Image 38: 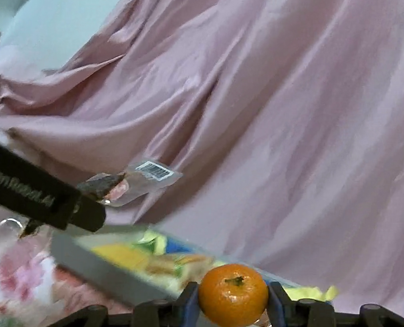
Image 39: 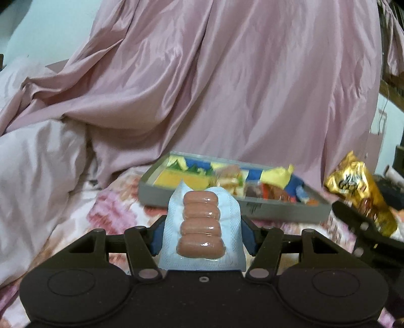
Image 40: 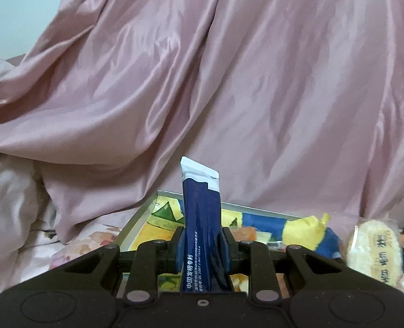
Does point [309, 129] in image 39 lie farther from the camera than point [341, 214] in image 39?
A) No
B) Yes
B
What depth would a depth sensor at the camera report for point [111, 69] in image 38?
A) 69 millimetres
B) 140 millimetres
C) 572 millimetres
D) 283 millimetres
C
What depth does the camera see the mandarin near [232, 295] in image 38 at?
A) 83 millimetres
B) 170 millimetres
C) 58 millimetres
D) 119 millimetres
D
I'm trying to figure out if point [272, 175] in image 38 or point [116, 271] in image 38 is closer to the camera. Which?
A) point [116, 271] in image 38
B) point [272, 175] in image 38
A
